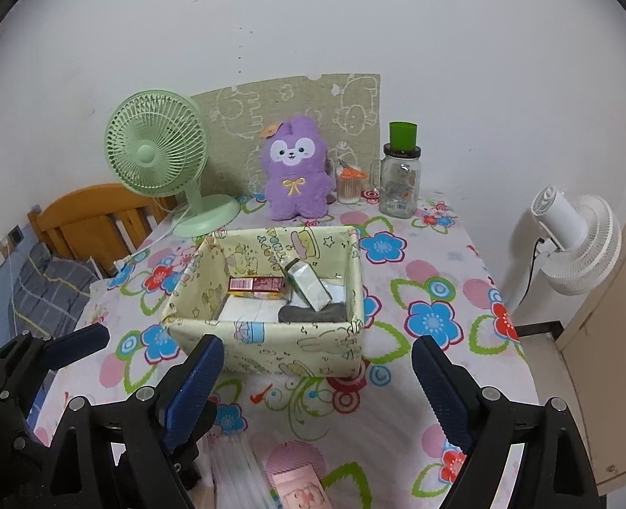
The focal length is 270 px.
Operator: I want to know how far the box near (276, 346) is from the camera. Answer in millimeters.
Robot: The depth is 226 millimeters.
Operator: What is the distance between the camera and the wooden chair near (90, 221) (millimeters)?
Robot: Roughly 710 millimeters.
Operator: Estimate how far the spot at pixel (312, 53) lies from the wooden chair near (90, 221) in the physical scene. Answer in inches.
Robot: It comes to 35.2 inches.
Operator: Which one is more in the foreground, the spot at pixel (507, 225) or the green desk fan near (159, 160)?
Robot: The green desk fan near (159, 160), by the look of it.
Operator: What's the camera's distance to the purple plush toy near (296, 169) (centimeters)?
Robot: Approximately 49.9 centimeters.
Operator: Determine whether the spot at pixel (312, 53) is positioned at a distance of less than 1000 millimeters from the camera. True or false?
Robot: true
